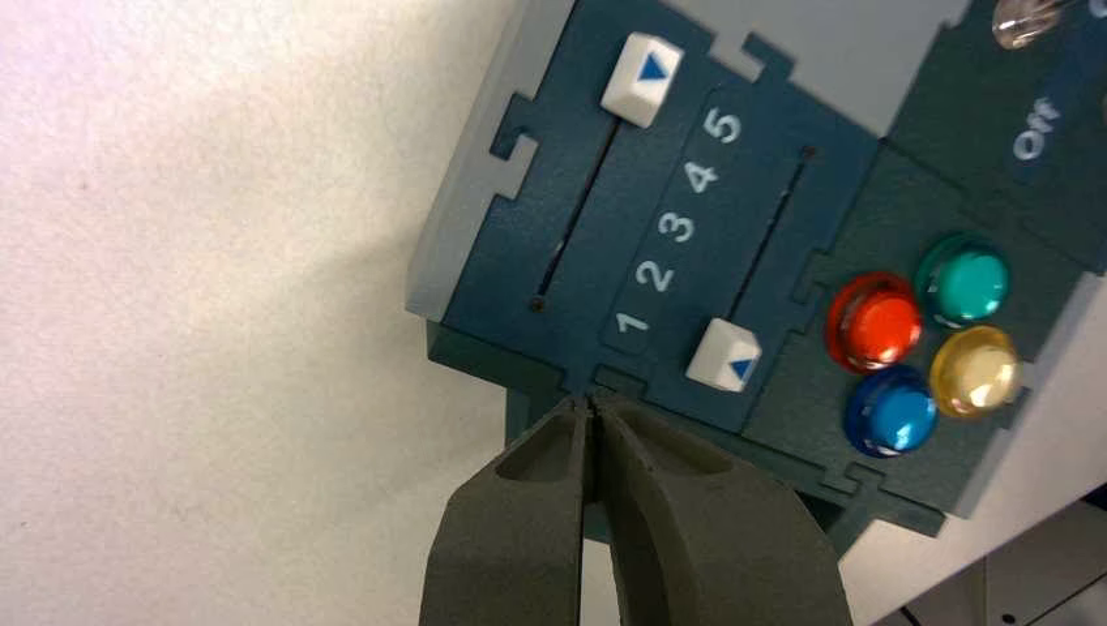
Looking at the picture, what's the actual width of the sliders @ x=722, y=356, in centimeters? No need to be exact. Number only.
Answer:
2
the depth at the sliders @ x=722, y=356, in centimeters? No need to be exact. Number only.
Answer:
17
